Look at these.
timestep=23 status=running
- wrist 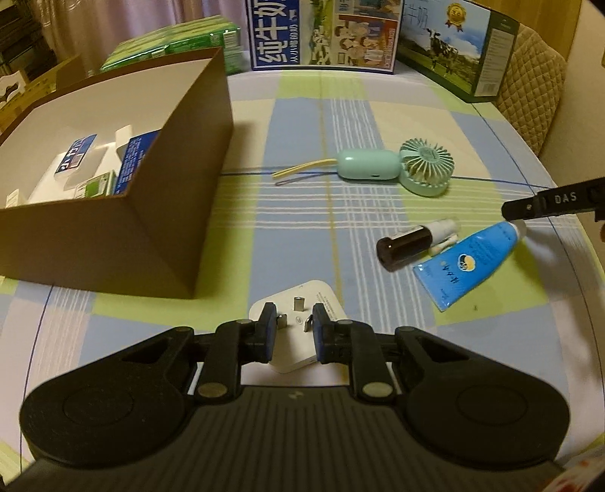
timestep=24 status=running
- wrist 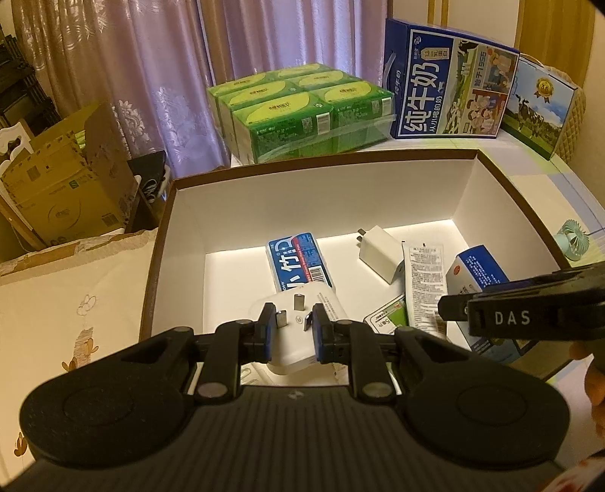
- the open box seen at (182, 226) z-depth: 0.26m
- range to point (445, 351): 0.07m
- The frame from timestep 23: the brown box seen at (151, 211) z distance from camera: 0.14m
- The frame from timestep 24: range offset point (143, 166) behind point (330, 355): 1.14m
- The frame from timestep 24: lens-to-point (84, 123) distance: 0.60m
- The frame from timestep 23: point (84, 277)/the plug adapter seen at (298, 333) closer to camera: the plug adapter seen at (298, 333)
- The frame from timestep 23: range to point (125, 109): 0.31m
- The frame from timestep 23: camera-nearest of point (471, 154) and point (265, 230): point (265, 230)
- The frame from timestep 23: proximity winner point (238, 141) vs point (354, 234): point (354, 234)
